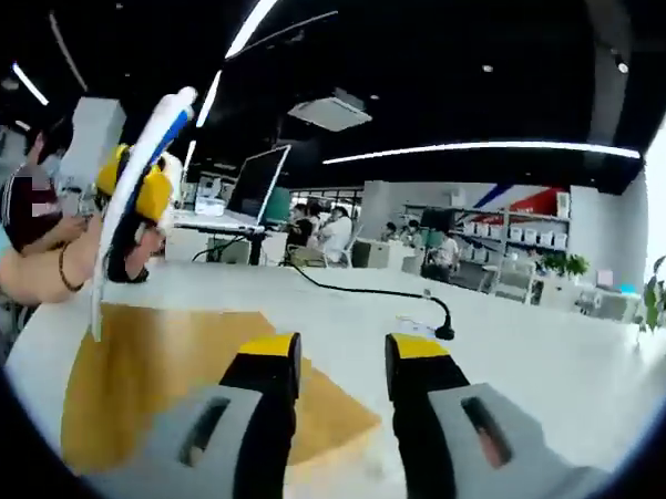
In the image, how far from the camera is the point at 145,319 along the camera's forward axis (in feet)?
0.600

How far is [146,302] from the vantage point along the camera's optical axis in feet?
0.893

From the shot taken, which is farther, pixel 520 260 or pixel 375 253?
pixel 375 253

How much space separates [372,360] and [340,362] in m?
0.044

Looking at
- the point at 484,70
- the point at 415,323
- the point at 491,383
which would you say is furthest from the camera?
the point at 484,70

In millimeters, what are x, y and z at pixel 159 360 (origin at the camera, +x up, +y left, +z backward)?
(-94, 143, -138)

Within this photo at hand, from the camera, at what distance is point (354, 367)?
254 mm

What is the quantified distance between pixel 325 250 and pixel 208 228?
2.219 meters

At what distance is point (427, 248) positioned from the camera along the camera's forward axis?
13.001ft

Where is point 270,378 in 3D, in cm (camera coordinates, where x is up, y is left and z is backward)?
(-4.6, 2.2, -7.2)

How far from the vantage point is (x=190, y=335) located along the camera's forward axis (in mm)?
190

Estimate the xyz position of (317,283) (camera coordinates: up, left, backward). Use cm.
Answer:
(-9.1, 4.1, -61.5)

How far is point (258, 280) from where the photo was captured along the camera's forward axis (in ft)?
1.840

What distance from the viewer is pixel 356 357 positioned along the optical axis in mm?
279

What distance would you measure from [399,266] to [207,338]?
3.734m

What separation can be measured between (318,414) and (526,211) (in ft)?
18.099

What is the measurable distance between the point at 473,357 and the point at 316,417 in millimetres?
283

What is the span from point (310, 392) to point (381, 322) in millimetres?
283

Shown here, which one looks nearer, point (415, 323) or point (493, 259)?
point (415, 323)

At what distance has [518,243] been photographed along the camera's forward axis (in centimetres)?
383.1

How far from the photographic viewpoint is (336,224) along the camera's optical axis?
9.016ft

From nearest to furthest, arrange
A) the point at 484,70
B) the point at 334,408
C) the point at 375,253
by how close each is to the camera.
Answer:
the point at 334,408, the point at 484,70, the point at 375,253
